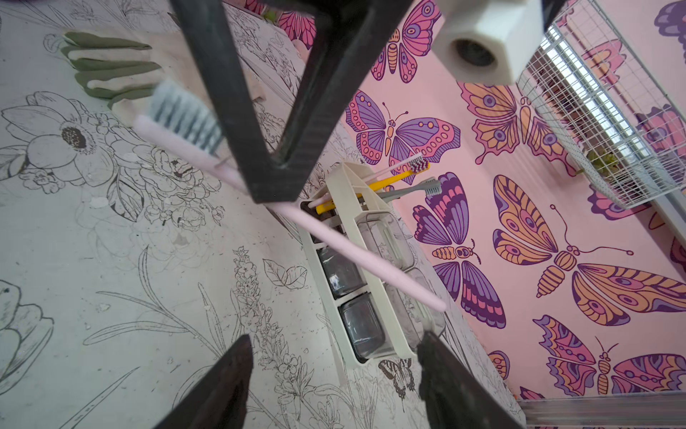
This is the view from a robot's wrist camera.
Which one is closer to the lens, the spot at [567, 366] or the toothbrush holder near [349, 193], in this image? The toothbrush holder near [349, 193].
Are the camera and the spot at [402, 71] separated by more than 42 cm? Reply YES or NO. YES.
